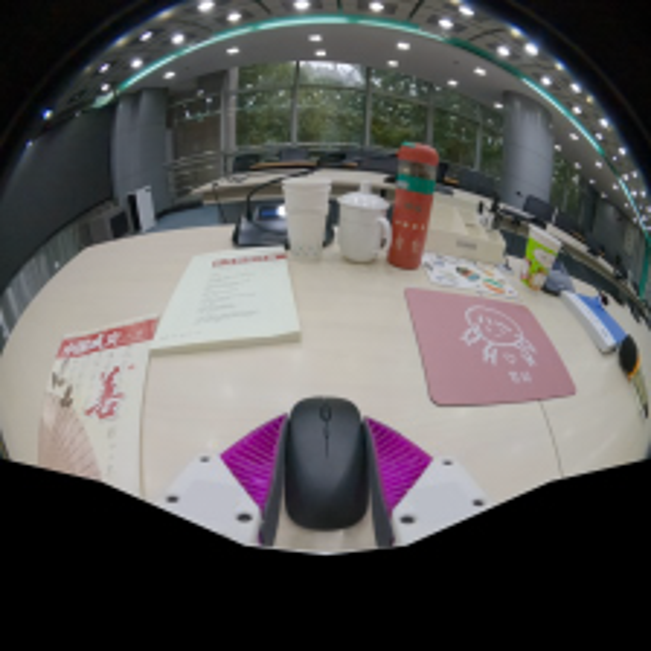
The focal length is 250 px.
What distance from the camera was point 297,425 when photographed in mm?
141

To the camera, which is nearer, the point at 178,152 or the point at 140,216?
the point at 140,216

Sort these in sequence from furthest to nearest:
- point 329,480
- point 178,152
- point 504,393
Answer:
1. point 178,152
2. point 504,393
3. point 329,480

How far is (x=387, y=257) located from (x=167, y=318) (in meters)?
0.377

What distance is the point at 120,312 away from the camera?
1.024 ft

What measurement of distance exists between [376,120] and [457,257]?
503.5 centimetres

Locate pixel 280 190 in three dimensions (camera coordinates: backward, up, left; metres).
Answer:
(-1.443, 0.855, 0.289)

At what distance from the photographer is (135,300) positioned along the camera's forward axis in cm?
33.8

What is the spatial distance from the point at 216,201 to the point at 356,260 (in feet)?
4.891

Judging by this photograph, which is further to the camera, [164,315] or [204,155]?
[204,155]

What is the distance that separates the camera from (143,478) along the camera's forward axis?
0.138 m

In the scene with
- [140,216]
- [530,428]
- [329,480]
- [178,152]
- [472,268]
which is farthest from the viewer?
[178,152]

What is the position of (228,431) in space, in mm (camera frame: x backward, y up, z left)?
(-190, -90, 83)

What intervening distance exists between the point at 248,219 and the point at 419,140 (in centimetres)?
531.7

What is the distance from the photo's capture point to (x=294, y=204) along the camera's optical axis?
1.198 feet

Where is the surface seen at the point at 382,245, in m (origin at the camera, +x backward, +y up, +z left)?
(-0.481, 0.157, -0.112)

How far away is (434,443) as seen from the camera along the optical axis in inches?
7.35

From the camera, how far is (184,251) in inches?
19.19

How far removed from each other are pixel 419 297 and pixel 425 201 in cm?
16.0

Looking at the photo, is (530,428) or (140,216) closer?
(530,428)

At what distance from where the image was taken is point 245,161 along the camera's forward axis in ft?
12.347

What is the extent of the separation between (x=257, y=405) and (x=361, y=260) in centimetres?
30.9

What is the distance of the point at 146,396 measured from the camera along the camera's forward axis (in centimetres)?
20.5
